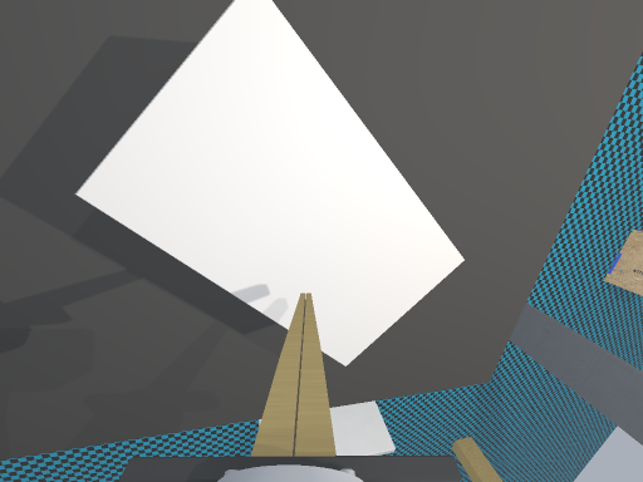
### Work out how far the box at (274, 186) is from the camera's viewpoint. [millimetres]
143 mm

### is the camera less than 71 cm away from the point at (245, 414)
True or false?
True

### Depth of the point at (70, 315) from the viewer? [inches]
9.0 in

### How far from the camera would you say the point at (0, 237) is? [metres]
0.195 m

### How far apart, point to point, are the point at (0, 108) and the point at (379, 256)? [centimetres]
28.9 cm

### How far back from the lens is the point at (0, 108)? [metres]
0.168 m

